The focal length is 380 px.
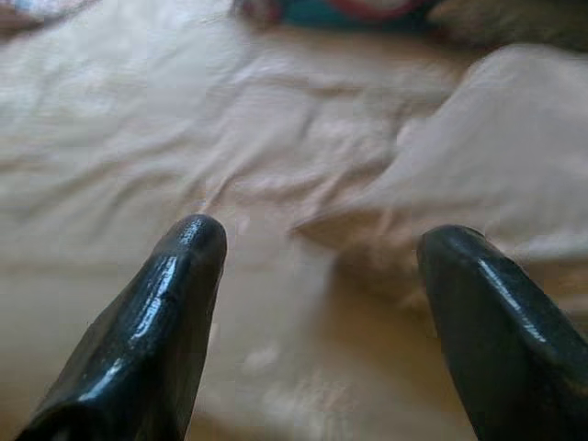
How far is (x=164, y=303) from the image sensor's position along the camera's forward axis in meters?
0.063

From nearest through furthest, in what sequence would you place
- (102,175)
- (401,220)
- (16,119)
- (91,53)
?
(401,220) < (102,175) < (16,119) < (91,53)

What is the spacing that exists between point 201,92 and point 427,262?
59.0 cm

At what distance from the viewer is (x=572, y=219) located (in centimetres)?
32.9

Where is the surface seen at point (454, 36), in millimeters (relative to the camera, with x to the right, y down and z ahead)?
(361, -433, 845)

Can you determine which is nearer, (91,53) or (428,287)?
(428,287)

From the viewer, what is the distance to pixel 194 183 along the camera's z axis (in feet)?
1.493

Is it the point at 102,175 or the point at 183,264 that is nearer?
the point at 183,264

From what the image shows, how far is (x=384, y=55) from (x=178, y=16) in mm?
460

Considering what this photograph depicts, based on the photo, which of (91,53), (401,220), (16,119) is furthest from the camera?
(91,53)

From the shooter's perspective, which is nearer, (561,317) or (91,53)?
(561,317)

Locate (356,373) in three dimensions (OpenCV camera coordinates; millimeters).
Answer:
(50, 131, 320)

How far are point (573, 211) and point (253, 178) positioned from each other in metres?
0.345

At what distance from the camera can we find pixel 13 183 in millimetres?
419

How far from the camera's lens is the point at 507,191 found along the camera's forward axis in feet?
1.131

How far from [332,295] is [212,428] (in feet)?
0.516

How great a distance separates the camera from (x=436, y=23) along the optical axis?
32.15 inches

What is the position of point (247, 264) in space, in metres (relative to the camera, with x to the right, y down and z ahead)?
(-0.053, 0.043, 0.386)

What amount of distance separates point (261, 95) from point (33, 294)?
44.5cm

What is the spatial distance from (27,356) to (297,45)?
0.726 meters

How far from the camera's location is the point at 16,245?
0.367 meters

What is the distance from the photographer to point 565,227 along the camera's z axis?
321 millimetres

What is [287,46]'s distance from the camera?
2.555ft
